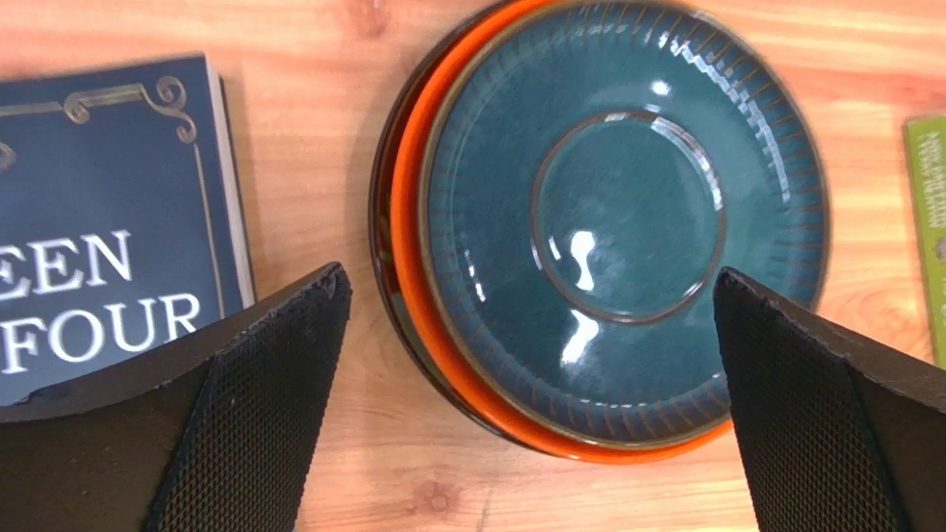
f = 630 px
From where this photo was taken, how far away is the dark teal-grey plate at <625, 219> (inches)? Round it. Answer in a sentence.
The camera sees the dark teal-grey plate at <625, 219> at a depth of 8 inches.

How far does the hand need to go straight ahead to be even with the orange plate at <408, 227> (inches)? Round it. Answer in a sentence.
Ignoring sideways offset, the orange plate at <408, 227> is ahead of the fingertips along the gripper's pointing direction by 1 inch.

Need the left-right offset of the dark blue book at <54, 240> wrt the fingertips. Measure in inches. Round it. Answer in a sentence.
The side offset from the fingertips to the dark blue book at <54, 240> works out to 5 inches left.

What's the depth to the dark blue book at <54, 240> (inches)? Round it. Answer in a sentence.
The dark blue book at <54, 240> appears at a camera distance of 6 inches.

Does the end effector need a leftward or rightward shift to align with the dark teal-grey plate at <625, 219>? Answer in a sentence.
Measured against the claw, the dark teal-grey plate at <625, 219> lies right.

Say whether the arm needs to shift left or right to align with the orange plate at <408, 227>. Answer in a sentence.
In this image, the orange plate at <408, 227> sits on the gripper's left.

